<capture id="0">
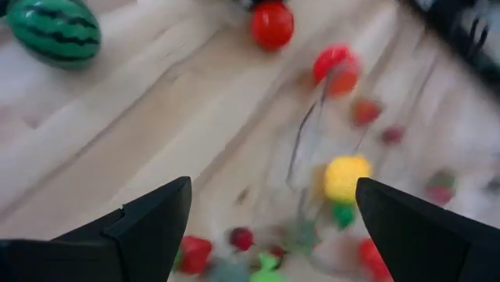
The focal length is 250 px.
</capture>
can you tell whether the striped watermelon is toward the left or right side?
Left.

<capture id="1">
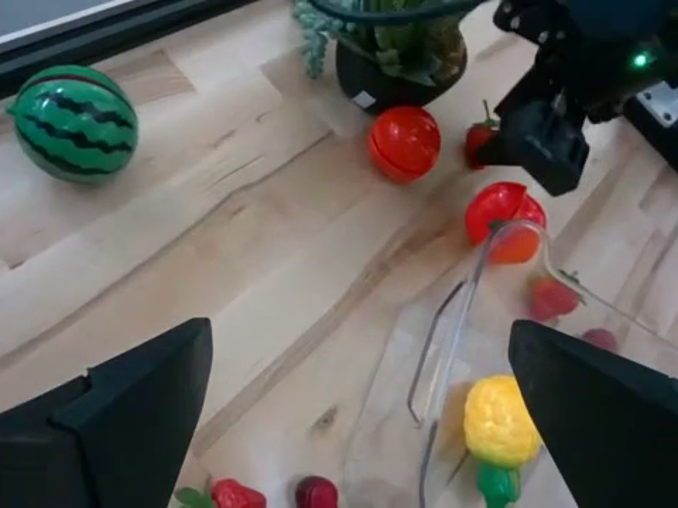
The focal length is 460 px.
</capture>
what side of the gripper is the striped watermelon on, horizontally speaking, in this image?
Left.

